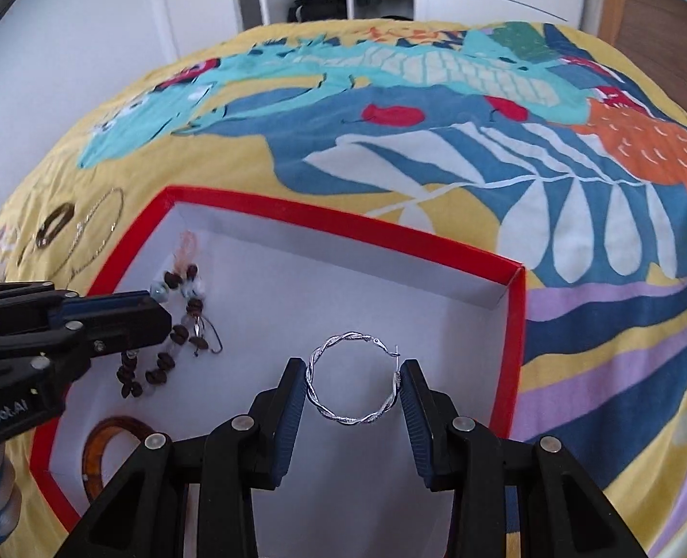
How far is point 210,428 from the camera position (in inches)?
4.65

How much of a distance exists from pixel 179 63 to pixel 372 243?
1098mm

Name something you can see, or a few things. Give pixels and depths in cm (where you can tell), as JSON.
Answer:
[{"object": "white box", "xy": [346, 300], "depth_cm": 14.9}, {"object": "twisted silver hoop", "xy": [354, 380]}]

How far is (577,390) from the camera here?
104mm

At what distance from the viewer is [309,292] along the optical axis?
0.503 ft

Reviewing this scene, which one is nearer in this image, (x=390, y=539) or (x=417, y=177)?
(x=390, y=539)

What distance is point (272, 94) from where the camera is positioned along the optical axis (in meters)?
0.32

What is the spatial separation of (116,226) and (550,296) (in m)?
0.34

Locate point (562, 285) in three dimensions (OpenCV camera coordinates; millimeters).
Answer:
(125, 2, 138)

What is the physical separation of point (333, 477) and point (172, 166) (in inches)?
11.45

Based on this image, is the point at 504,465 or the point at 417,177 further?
the point at 417,177

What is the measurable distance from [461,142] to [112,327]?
0.815ft

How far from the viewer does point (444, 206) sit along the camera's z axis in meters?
0.17

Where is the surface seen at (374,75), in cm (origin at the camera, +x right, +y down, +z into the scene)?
(3.9, -27.1, 32.8)

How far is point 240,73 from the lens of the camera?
1.375ft

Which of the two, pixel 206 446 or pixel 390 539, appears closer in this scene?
pixel 206 446

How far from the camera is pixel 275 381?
0.13 meters

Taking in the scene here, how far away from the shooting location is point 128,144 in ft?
1.03
